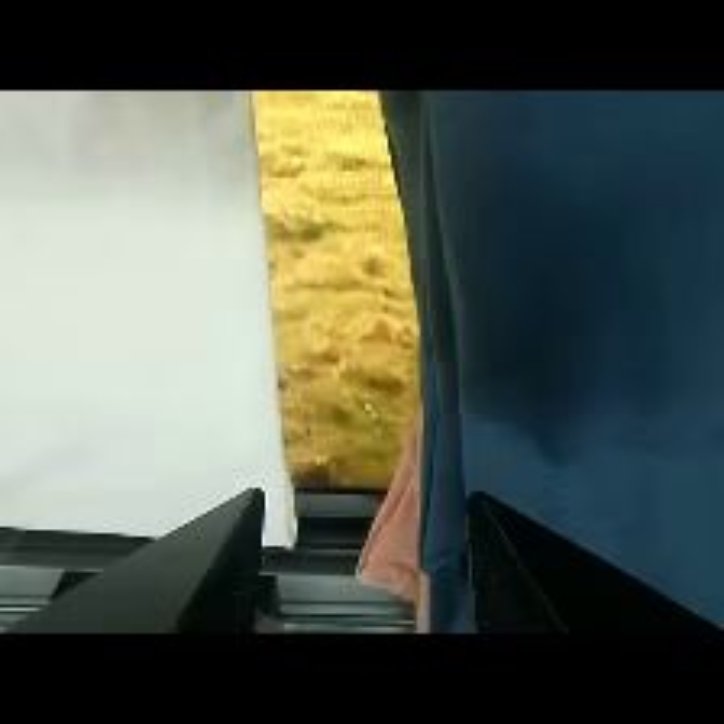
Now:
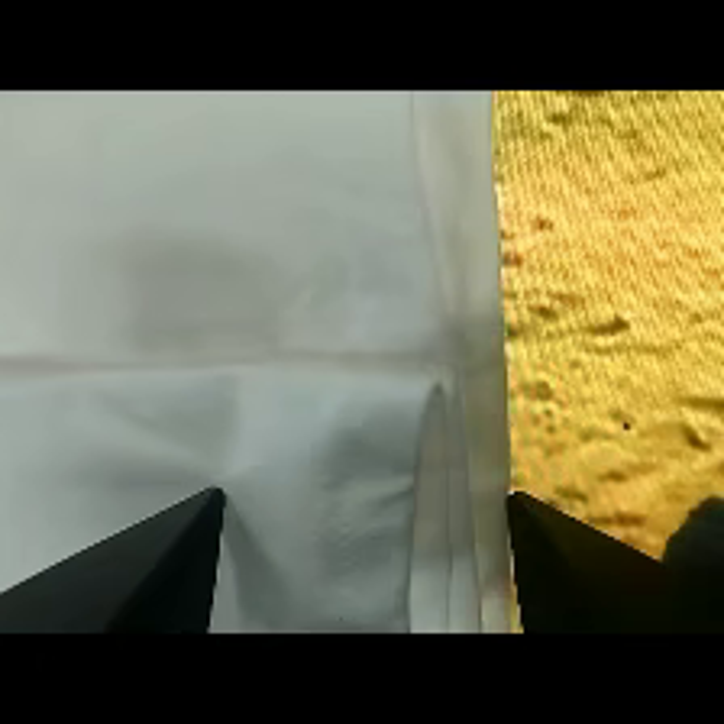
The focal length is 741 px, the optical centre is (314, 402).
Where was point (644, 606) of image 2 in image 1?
on the gripper
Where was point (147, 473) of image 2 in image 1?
out of view
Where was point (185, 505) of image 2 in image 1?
on the gripper
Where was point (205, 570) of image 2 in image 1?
on the gripper
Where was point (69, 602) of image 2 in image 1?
on the gripper
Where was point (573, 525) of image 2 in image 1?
on the gripper
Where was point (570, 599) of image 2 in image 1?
on the gripper
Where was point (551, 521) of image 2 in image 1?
on the gripper
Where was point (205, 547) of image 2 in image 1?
on the gripper
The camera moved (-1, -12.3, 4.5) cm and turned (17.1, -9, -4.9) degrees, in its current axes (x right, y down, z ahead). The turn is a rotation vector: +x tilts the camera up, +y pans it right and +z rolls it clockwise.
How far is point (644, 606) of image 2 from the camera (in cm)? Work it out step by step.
In image 1: it moves with the camera, so can't triangulate
Depth: about 10.8 cm
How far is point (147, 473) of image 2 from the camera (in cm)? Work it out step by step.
In image 1: out of view, so can't triangulate
Depth: about 18.0 cm
